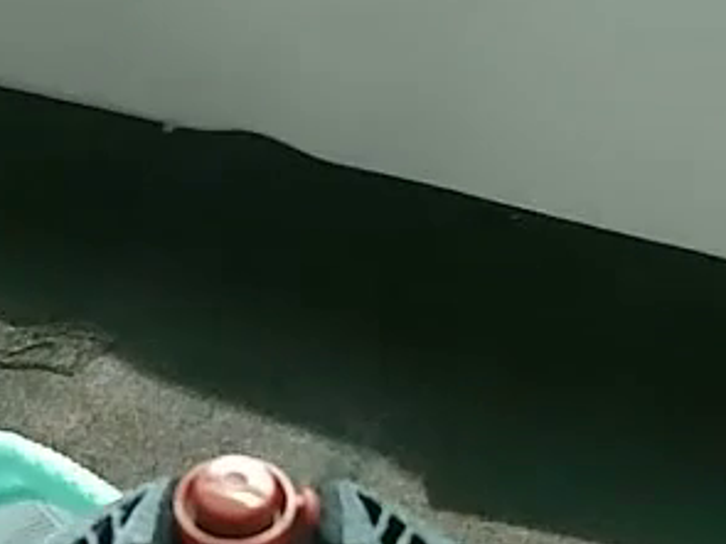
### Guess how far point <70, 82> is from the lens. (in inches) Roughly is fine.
22in

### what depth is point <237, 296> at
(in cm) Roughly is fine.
47cm

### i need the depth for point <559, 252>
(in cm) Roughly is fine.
48cm

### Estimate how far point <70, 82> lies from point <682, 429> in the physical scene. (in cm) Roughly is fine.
34cm

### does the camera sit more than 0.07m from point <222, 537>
Yes

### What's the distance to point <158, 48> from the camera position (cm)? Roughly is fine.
52cm

